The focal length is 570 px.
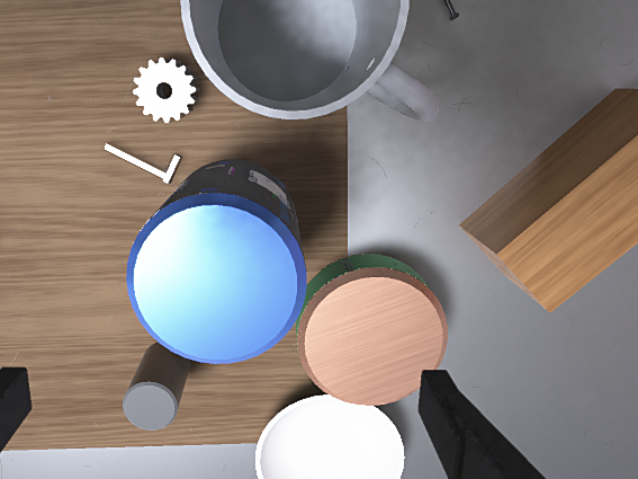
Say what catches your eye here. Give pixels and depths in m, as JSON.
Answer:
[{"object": "block", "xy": [600, 191], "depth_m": 0.284}, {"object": "bowl", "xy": [329, 459], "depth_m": 0.375}, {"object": "hex key", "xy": [145, 163], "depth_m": 0.314}, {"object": "mug", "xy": [303, 44], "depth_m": 0.306}, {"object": "cylinder", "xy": [155, 388], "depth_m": 0.298}, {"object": "gear", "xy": [155, 87], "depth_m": 0.290}]

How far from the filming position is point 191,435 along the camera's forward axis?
368 millimetres

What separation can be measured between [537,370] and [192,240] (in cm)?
25.7

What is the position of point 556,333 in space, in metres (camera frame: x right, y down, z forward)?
(0.147, 0.059, 0.370)

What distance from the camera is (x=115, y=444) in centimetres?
36.5

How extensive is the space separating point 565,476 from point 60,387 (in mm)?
341

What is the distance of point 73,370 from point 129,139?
152mm

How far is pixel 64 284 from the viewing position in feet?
1.095

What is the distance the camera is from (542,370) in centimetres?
37.6

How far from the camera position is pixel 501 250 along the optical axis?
0.289 m

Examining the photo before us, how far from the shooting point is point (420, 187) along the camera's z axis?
13.31 inches

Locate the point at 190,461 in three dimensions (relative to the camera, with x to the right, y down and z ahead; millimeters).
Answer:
(-87, 150, 375)

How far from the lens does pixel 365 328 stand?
318 mm

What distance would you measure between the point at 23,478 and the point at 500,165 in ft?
1.209

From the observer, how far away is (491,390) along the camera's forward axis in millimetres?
377
